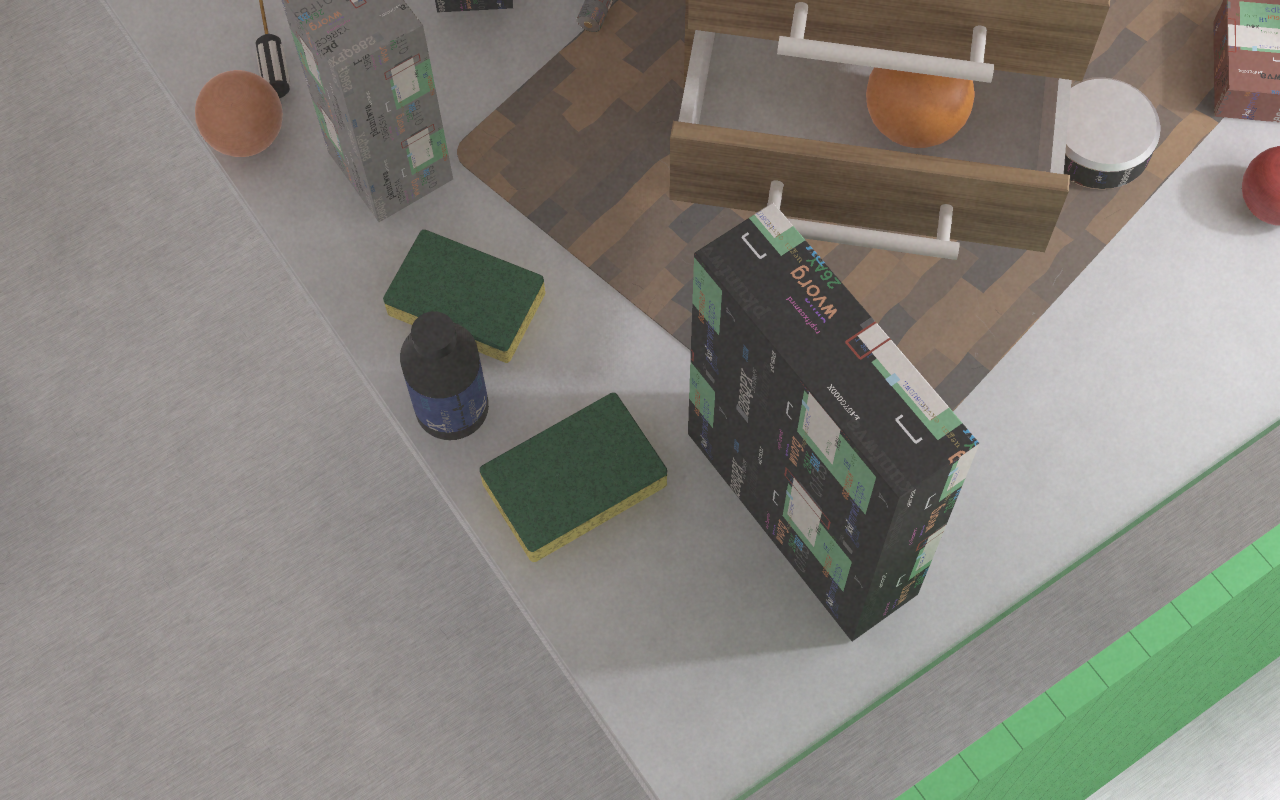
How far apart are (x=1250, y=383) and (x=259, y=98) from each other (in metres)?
0.775

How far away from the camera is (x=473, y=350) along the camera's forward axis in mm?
1291

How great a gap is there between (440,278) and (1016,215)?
0.448m

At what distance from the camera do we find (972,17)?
1099mm

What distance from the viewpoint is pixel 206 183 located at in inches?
97.13

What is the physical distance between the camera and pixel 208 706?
7.144 ft

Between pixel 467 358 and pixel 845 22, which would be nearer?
pixel 845 22

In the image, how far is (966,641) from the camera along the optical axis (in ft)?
4.310

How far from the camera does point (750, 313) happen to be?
1091 mm

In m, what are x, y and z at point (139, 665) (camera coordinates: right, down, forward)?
(-0.592, 0.314, 2.199)

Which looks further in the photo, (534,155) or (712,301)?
(534,155)

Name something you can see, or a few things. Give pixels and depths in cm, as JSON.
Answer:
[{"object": "ball", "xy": [238, 113], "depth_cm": 141.0}]

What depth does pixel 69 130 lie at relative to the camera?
250.3cm

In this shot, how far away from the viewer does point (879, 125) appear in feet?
3.940

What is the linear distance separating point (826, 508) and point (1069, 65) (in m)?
0.310

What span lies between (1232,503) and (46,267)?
5.029 feet

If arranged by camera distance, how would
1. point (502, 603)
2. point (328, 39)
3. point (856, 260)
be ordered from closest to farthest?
point (328, 39) < point (856, 260) < point (502, 603)

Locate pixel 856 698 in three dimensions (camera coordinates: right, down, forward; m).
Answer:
(0.149, 0.206, 1.283)
